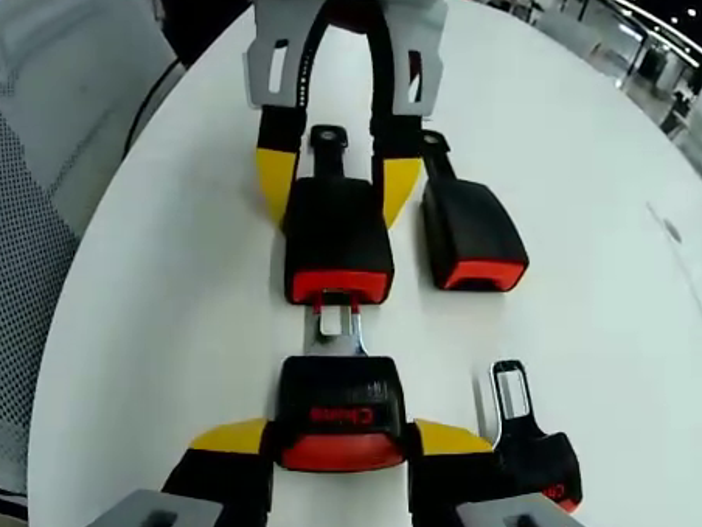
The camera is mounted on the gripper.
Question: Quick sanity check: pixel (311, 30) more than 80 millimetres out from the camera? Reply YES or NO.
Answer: YES.

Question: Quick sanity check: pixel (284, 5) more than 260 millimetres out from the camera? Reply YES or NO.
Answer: NO.

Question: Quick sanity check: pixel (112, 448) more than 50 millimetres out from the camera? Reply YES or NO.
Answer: YES.

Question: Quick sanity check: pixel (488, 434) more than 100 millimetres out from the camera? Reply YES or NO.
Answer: YES.

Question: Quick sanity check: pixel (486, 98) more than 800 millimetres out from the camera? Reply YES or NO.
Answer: NO.

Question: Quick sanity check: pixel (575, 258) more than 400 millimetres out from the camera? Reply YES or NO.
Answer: NO.

